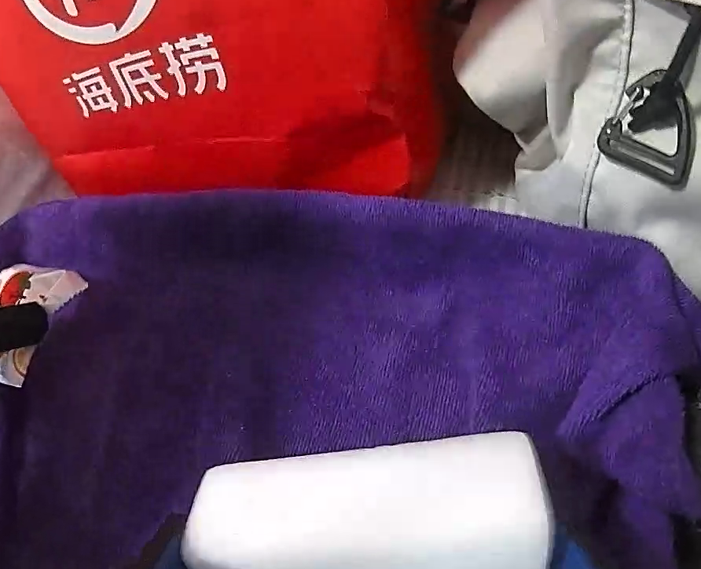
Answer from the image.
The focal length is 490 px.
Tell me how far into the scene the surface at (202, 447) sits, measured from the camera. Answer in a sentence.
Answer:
From the lens, the surface at (202, 447) is about 16cm away.
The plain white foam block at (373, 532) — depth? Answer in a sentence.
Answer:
From the lens, the plain white foam block at (373, 532) is about 8cm away.
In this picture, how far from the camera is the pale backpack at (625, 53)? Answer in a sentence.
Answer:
The range from the camera to the pale backpack at (625, 53) is 13cm.
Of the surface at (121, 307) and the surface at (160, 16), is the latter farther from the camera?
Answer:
no
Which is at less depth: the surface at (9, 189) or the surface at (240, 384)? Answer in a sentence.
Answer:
Between the surface at (9, 189) and the surface at (240, 384), the lens is nearest to the surface at (240, 384).
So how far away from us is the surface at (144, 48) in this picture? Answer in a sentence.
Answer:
From where the picture was taken, the surface at (144, 48) is about 17cm away.
